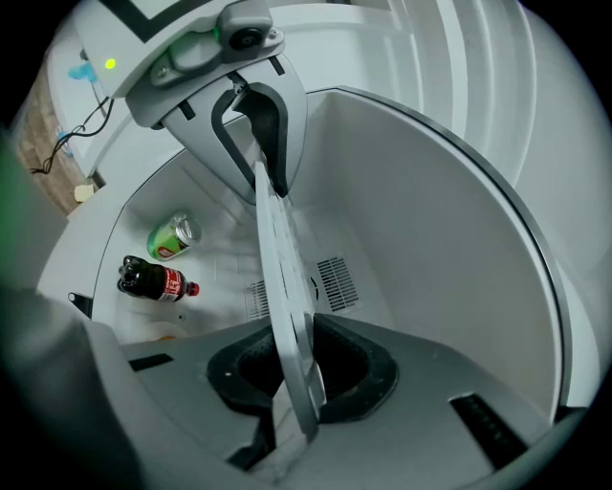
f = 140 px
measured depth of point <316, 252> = 29.3 cm.
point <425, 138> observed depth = 6.9 cm.
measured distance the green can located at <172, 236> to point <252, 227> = 17.6 cm.
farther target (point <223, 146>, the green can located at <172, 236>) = The green can located at <172, 236>.
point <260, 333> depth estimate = 6.8 cm.
